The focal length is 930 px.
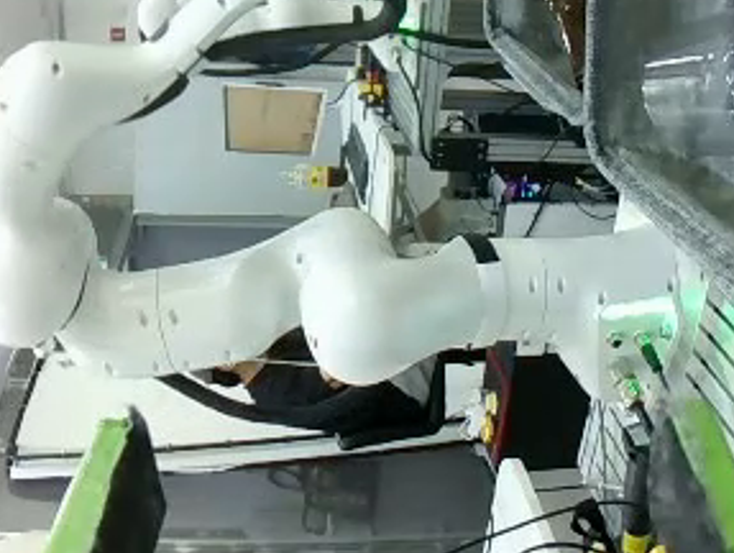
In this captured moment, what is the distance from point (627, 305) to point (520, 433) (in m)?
1.53

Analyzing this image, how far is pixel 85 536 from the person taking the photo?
0.11 metres

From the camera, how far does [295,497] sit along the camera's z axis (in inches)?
178.37

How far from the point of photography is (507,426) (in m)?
2.38

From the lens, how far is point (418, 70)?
88.58 inches

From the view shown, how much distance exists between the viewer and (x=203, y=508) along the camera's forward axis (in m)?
4.49

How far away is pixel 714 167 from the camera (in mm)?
550

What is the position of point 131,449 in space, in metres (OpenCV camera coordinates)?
(-0.035, 0.026, 0.132)

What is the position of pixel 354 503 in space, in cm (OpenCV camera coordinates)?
(-6.4, 112.6, 449.6)

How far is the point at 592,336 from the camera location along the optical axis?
92.4cm

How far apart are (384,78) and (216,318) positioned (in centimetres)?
181.0

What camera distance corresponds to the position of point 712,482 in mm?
114

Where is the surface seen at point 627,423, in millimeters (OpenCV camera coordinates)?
(269, 156, 926)

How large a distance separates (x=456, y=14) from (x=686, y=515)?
2.35 metres

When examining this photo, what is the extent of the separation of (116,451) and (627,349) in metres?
0.85

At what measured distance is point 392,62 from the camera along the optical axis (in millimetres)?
2391
